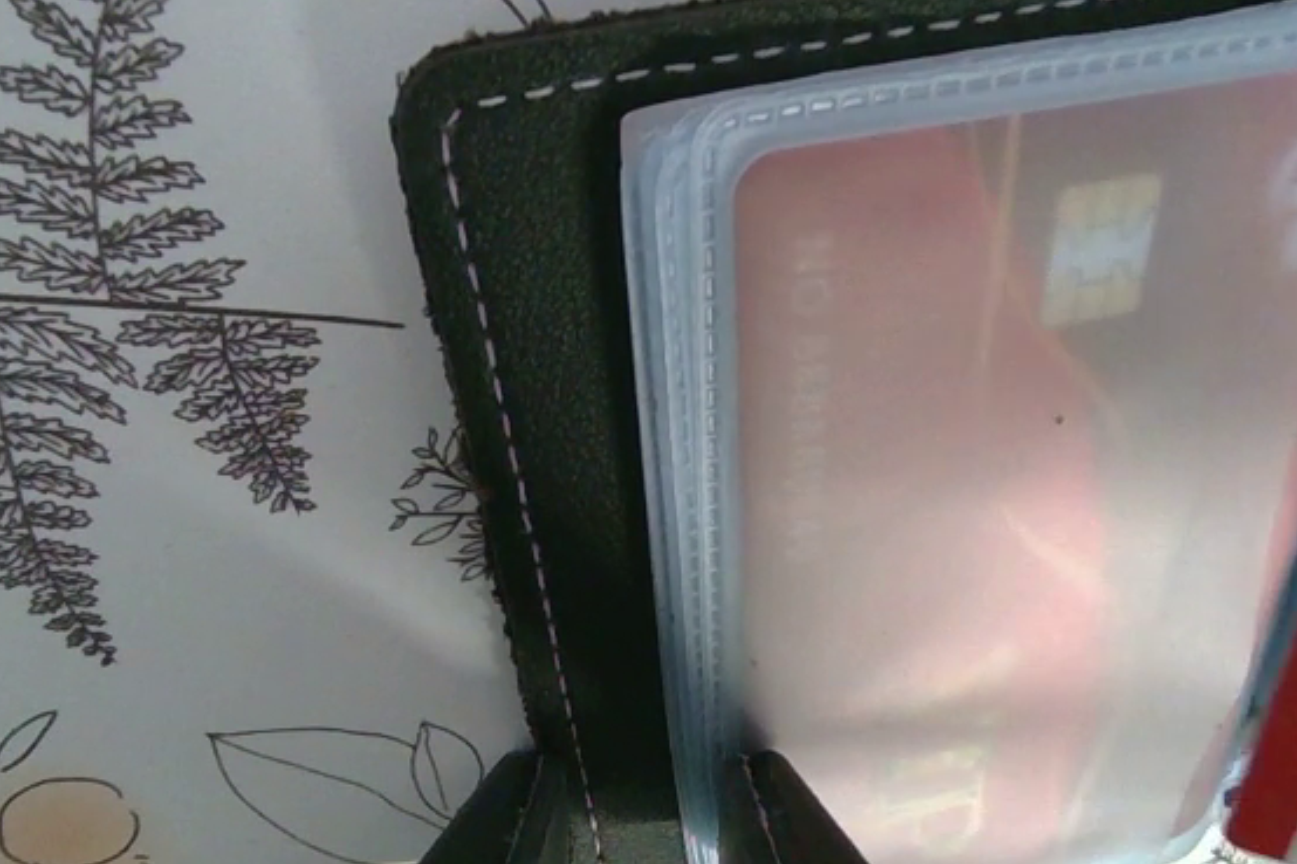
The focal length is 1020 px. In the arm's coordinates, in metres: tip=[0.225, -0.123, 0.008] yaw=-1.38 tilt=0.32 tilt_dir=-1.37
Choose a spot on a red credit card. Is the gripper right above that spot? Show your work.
Red credit card: pixel (1054, 291)
Going straight down, the gripper lands at: (646, 806)
Gap right in the image: about 0.031 m
Gap up in the image: about 0.049 m
Image right, in the arm's axes = (cos(yaw), sin(yaw)) = (cos(-1.38), sin(-1.38)) = (0.190, -0.982)
Image up, in the arm's axes = (-sin(yaw), cos(yaw)) = (0.982, 0.190)
Move = gap right * image right + gap up * image up = 0.031 * (0.190, -0.982) + 0.049 * (0.982, 0.190) = (0.054, -0.021) m
Target = tip + move = (0.225, -0.123) + (0.054, -0.021) = (0.279, -0.144) m
Distance to move = sqrt(0.054^2 + (-0.021)^2) = 0.058 m
Lined up (within 0.02 m)? 0.058 >= 0.02, so no
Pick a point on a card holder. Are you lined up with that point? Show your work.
Card holder: pixel (516, 104)
Going straight down, the gripper lands at: (646, 806)
Gap right in the image: about -0.008 m
Gap up in the image: about 0.064 m
Image right, in the arm's axes = (cos(yaw), sin(yaw)) = (cos(-1.38), sin(-1.38)) = (0.190, -0.982)
Image up, in the arm's axes = (-sin(yaw), cos(yaw)) = (0.982, 0.190)
Move = gap right * image right + gap up * image up = -0.008 * (0.190, -0.982) + 0.064 * (0.982, 0.190) = (0.061, 0.020) m
Target = tip + move = (0.225, -0.123) + (0.061, 0.020) = (0.286, -0.103) m
Distance to move = sqrt(0.061^2 + 0.020^2) = 0.064 m
Lined up (within 0.02 m)? 0.064 >= 0.02, so no
